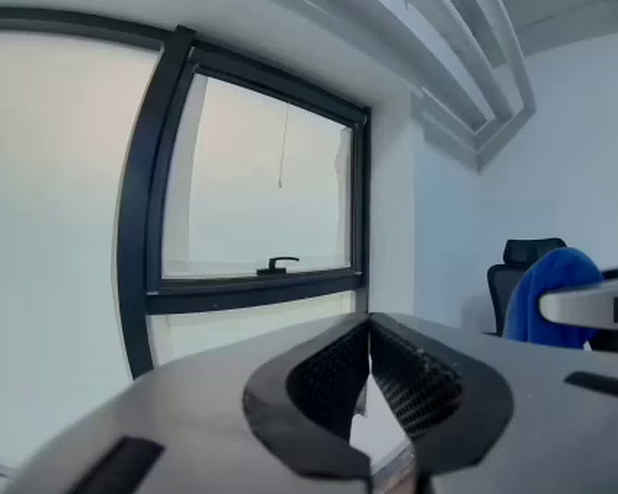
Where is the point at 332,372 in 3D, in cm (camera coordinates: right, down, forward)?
(0.7, 5.2, 8.7)

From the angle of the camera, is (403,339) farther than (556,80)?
No

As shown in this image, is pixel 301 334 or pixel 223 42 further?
pixel 223 42

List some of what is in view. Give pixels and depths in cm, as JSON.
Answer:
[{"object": "handle", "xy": [272, 269], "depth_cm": 85.1}, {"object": "cloth", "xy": [531, 300], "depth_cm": 11.8}]

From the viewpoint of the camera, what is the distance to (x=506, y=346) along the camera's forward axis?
59 millimetres

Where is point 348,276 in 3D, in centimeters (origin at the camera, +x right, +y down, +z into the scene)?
(17.1, 13.6, 98.6)

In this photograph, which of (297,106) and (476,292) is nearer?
(297,106)

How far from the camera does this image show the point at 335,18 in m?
0.494

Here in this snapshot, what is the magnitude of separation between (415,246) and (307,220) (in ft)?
1.512

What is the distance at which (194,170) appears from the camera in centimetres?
71.6

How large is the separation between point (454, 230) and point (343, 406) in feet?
3.858

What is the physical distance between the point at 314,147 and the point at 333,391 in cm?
97.8

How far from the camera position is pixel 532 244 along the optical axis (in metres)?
0.704

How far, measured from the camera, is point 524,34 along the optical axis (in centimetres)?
63.0

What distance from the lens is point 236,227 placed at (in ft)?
2.656

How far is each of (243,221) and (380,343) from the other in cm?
78.1

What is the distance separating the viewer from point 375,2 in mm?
427

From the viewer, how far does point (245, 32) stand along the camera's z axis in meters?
0.572
